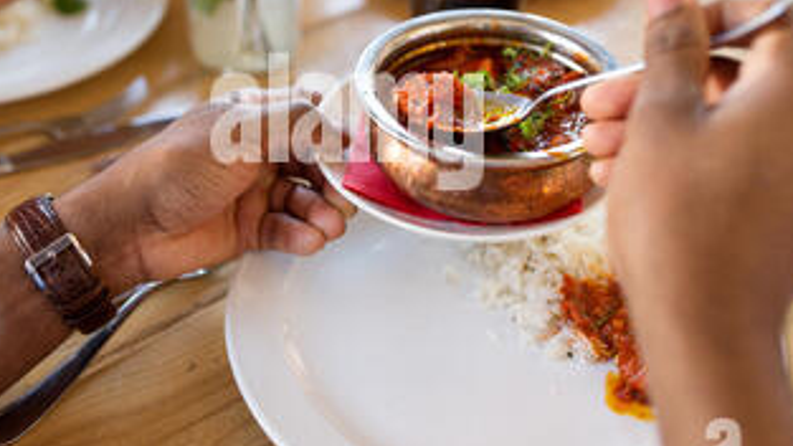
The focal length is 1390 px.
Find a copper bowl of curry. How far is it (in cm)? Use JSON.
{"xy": [492, 155], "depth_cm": 68.7}
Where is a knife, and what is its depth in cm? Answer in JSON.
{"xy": [31, 158], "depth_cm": 82.3}
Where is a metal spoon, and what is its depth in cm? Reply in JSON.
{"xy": [525, 107], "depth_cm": 71.1}
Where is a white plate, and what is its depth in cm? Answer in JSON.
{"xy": [424, 383], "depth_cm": 68.4}
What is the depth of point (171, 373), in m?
0.706
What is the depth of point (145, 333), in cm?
72.7
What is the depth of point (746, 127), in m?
0.581
